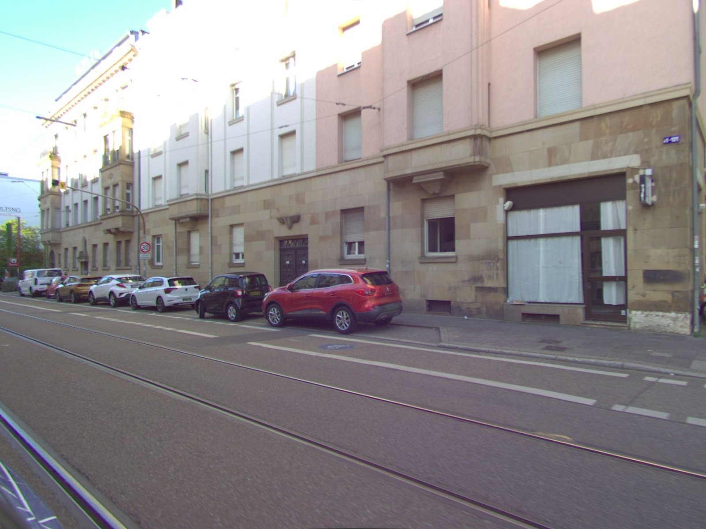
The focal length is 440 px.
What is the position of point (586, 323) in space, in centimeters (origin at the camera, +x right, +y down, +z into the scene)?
(572, 140, 1067)

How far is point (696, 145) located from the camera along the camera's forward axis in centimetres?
965

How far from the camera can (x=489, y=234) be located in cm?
1241

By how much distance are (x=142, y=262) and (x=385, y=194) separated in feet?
52.3

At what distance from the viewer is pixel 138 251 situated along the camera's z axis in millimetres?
24192

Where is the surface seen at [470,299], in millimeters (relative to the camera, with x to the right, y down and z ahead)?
(3431, 1011, 12783)

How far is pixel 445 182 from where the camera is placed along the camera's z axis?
13.1 meters

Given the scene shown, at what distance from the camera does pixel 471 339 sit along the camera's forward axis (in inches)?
380

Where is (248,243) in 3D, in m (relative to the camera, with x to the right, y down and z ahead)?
(-4.83, -0.97, 20.43)

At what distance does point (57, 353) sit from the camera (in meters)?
9.10

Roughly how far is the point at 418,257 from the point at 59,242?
38.6 metres

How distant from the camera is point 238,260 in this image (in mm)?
21809

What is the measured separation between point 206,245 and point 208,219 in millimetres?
1366

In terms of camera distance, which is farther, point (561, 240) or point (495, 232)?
point (495, 232)

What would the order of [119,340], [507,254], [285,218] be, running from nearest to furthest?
1. [119,340]
2. [507,254]
3. [285,218]

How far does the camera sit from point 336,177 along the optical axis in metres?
16.6

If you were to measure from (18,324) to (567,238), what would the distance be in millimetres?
17095

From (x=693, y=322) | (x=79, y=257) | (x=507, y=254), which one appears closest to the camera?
(x=693, y=322)

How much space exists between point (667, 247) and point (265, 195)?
14.9 meters

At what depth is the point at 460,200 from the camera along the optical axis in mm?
13052

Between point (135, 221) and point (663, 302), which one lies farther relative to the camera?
point (135, 221)

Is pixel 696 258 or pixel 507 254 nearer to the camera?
pixel 696 258

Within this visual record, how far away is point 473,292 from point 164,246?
19.9 metres
